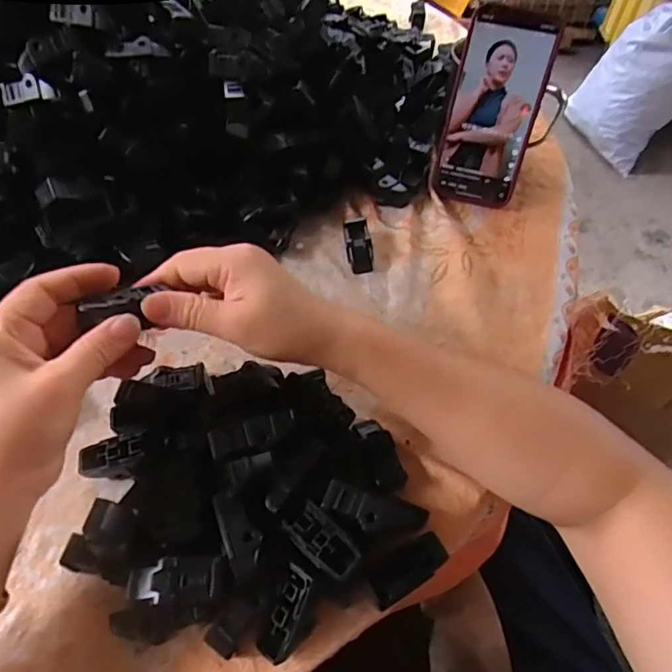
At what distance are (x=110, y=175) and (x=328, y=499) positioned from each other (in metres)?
0.290

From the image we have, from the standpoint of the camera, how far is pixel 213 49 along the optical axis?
40.5 cm

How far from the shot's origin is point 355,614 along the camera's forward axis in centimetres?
29.8

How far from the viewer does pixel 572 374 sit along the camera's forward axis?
0.727m

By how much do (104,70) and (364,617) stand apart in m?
0.412

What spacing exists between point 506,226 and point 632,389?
32.7 cm

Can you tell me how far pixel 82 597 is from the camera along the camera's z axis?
0.964 ft

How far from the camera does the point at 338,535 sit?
283 mm

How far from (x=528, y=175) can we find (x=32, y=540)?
1.640 ft

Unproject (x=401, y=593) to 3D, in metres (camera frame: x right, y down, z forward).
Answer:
(0.037, 0.144, 0.291)

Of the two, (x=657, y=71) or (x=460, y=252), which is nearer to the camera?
(x=460, y=252)

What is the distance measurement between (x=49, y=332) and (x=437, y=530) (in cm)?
25.7

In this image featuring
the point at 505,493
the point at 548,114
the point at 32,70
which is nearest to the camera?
the point at 505,493

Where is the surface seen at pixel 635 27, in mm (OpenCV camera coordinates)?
(668, -688, 1160)

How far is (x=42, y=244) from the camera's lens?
392 millimetres

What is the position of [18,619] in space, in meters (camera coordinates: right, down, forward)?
(-0.175, 0.156, 0.286)

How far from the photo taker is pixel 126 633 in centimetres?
27.1

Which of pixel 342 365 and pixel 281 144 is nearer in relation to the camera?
pixel 342 365

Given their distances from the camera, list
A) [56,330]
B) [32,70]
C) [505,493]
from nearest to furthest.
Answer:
[56,330] < [505,493] < [32,70]

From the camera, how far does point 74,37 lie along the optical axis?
376mm

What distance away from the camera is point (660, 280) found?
48.12 inches

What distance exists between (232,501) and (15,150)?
0.301 metres

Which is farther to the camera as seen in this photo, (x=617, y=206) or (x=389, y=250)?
(x=617, y=206)
